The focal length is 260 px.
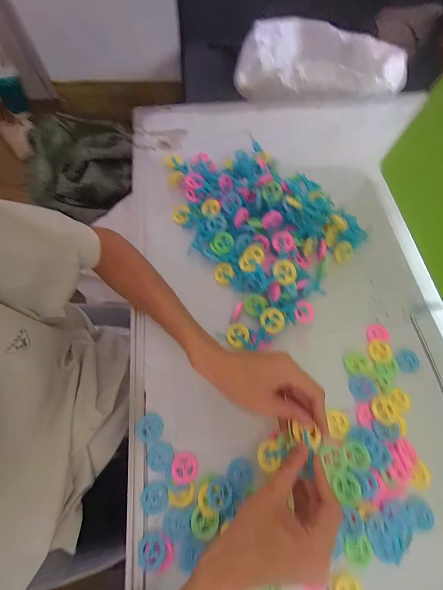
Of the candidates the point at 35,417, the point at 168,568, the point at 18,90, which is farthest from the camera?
the point at 18,90

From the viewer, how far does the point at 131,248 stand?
0.350 metres

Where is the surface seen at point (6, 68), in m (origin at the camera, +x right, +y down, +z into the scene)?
(-0.772, -0.811, 0.928)

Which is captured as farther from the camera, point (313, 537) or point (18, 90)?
point (18, 90)

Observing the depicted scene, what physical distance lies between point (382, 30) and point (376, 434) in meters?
1.162

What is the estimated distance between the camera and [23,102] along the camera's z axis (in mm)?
1009

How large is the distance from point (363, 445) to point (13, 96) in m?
1.497

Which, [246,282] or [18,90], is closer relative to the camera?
[246,282]

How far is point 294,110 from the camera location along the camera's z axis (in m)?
0.556

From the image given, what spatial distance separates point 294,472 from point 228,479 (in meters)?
0.087

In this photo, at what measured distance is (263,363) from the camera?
27.6cm

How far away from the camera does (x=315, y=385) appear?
0.265m

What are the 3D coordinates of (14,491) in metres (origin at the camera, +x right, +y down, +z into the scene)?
(-0.223, 0.211, 0.279)

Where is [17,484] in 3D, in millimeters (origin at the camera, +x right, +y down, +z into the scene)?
(-223, 207, 283)

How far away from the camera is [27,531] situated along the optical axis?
273 millimetres

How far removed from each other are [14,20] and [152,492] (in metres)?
1.404

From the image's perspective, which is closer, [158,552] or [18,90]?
[158,552]

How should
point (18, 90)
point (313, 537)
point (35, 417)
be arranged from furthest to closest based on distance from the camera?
point (18, 90) > point (35, 417) > point (313, 537)

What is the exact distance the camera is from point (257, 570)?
210 mm

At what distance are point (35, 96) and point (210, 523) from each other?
184.3 centimetres

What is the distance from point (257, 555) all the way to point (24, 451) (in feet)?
0.892

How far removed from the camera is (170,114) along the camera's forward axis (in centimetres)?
53.7

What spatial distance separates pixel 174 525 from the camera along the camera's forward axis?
28.1 centimetres
